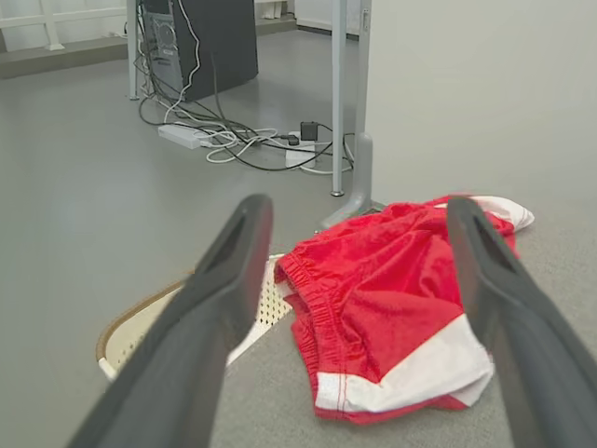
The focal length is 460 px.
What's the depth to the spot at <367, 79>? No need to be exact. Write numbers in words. Ninety-four centimetres
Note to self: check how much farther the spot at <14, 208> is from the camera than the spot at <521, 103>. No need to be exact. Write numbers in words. Sixty-one centimetres
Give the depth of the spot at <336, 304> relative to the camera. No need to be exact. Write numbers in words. Thirty-five centimetres
